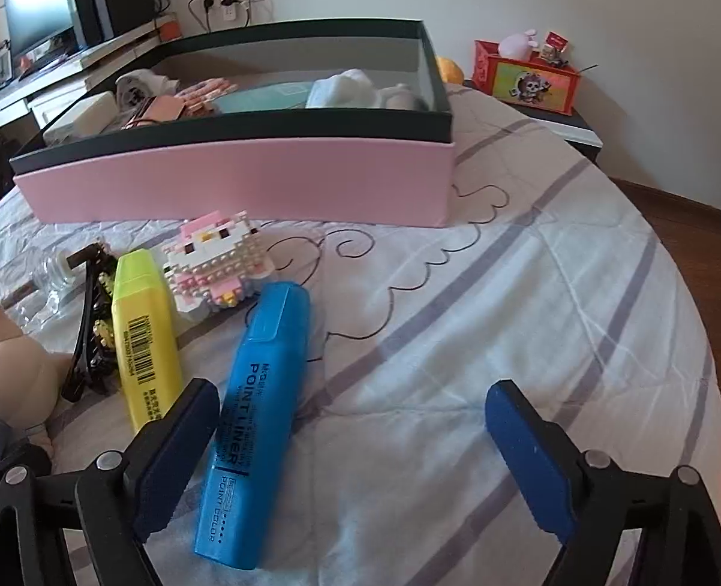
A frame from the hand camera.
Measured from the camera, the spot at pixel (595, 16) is 83.1 cm away.
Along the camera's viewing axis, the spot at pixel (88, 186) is 16.6 cm out.
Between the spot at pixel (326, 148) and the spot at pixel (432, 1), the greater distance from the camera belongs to the spot at pixel (432, 1).
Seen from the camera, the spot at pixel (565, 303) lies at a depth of 14.1 cm.
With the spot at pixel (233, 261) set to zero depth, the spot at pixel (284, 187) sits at 2.9 cm.
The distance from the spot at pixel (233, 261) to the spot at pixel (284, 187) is 4.9 cm.
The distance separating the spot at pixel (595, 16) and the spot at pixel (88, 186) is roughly 151.5 cm.
